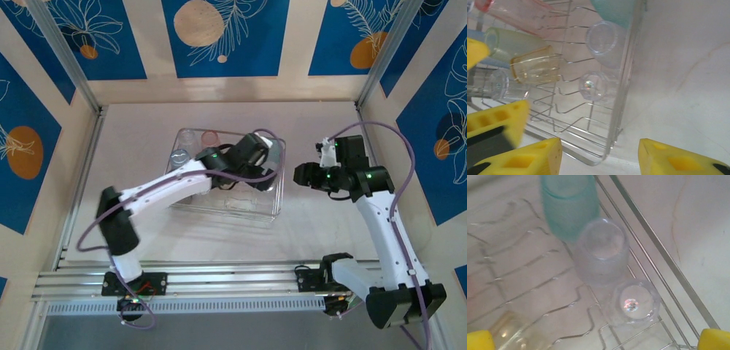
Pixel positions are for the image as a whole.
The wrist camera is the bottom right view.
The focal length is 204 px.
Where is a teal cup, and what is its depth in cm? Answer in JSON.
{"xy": [568, 195], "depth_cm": 19.6}
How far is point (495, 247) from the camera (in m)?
0.32
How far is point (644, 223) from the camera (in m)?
0.32
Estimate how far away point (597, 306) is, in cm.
29.3
